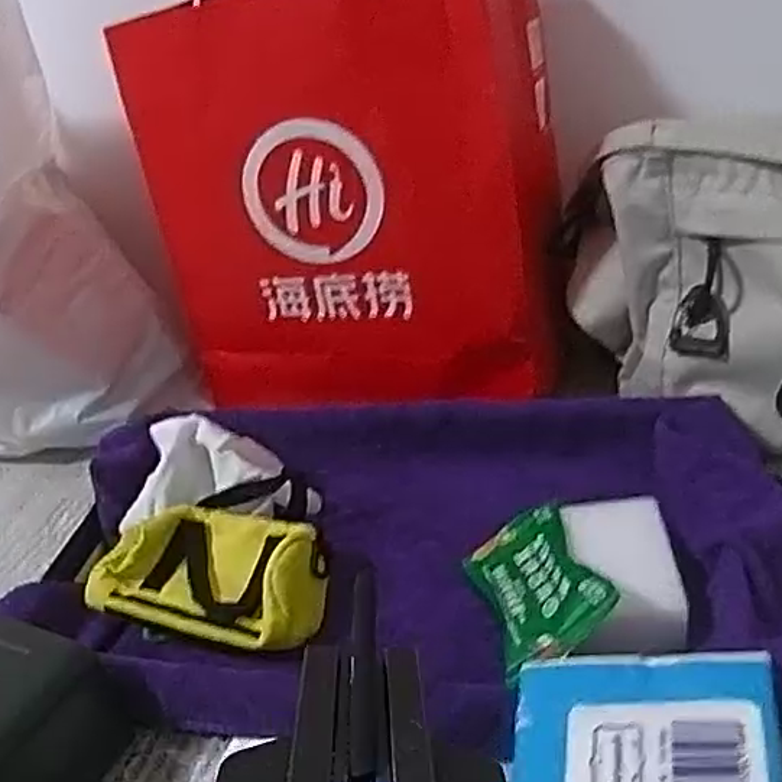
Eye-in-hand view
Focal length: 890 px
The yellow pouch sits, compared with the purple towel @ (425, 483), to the left in the photo.
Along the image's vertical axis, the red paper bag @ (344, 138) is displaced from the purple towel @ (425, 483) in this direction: up.
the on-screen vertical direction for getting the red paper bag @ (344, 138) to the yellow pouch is down
